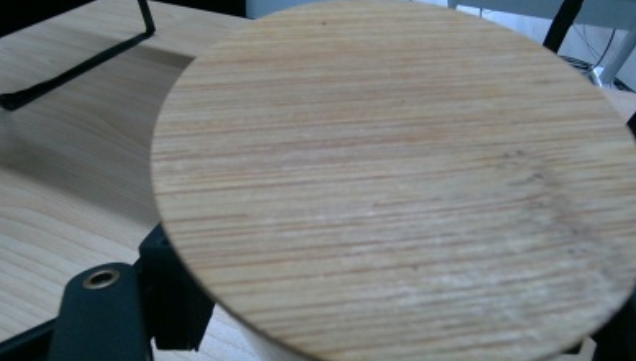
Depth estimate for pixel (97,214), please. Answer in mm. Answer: 256
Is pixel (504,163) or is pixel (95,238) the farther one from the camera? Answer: pixel (95,238)
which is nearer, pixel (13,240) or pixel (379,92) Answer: pixel (379,92)
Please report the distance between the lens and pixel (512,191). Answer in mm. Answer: 63
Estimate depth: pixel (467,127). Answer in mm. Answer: 71
